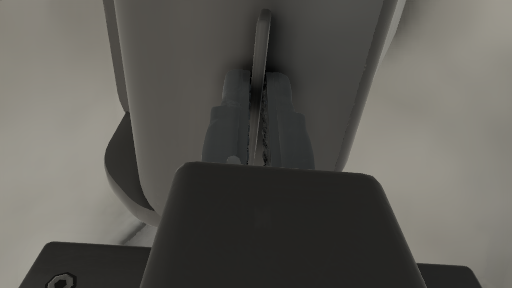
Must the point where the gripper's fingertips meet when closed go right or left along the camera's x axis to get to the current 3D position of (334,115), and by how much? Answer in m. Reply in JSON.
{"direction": "right", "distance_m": 0.041}

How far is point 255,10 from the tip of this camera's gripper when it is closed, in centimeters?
3.5

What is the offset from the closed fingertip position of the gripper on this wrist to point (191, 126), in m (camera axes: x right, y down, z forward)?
(-0.037, 0.018, 0.029)

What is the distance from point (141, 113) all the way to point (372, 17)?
0.147m

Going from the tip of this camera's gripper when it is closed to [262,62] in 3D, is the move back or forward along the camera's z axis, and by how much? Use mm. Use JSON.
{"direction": "back", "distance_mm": 21}

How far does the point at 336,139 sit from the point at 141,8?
12.3 centimetres

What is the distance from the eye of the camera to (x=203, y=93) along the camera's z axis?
0.180 metres

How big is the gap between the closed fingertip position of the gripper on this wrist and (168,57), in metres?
0.050

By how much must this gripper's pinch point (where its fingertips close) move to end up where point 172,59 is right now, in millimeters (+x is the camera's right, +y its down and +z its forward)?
(-43, -16, 11)

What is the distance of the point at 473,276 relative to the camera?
65mm

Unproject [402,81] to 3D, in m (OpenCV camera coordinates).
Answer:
(0.262, -0.112, 0.615)

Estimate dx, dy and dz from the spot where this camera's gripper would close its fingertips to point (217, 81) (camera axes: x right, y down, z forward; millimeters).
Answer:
(-20, -4, 7)

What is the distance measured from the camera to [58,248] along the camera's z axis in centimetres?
6.2

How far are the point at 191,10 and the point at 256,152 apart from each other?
82 mm

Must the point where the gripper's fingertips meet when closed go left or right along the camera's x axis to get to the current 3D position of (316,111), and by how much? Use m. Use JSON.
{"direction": "right", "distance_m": 0.031}

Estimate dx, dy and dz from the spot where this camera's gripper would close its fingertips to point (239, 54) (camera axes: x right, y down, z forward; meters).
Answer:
(-0.008, -0.015, -0.003)

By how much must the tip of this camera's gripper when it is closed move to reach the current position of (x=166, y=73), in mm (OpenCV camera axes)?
(-48, -10, 18)

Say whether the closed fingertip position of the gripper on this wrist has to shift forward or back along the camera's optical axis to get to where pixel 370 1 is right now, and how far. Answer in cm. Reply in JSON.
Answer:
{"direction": "back", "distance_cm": 1.8}

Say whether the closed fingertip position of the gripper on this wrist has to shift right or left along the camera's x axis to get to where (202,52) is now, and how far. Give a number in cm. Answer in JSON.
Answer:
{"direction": "left", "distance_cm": 2.6}

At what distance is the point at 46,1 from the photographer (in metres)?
0.392
